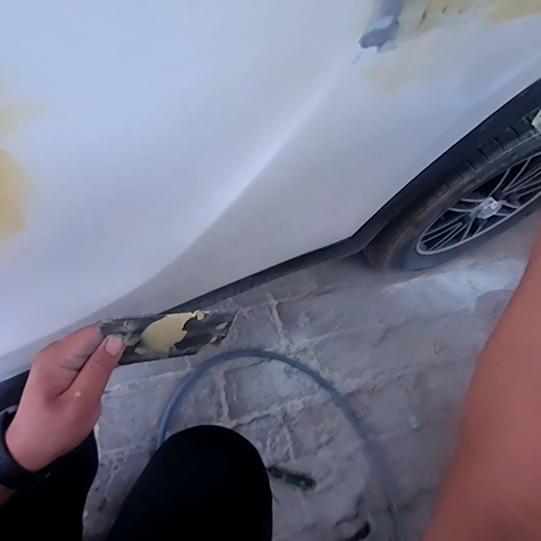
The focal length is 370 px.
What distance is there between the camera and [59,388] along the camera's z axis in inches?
12.69

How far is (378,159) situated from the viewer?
474 mm

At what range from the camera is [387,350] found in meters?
0.983

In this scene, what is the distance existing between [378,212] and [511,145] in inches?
9.46

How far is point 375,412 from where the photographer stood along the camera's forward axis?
3.000 ft

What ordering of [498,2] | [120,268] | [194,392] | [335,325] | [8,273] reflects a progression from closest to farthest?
[498,2]
[8,273]
[120,268]
[194,392]
[335,325]

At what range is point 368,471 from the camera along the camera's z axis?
851 millimetres

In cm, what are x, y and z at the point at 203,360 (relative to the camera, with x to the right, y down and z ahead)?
(-16.7, 22.6, 92.1)

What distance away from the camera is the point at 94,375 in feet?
1.089

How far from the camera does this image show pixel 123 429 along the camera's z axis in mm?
858

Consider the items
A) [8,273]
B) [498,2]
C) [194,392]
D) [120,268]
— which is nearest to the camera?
[498,2]

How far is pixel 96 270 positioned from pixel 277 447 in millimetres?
618

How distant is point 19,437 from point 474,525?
1.164 ft

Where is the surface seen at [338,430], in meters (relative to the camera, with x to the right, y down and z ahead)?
(0.166, 0.387, 0.891)

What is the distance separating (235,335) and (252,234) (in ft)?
1.607

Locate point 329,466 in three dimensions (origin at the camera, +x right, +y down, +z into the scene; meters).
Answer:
(0.138, 0.460, 0.862)

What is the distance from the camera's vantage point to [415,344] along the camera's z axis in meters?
0.993

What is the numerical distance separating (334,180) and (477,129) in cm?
18.9

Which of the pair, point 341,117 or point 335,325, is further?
point 335,325

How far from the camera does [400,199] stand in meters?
0.573

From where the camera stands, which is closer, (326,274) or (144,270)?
(144,270)

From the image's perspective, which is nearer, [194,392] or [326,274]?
[194,392]

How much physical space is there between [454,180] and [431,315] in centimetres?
49.7
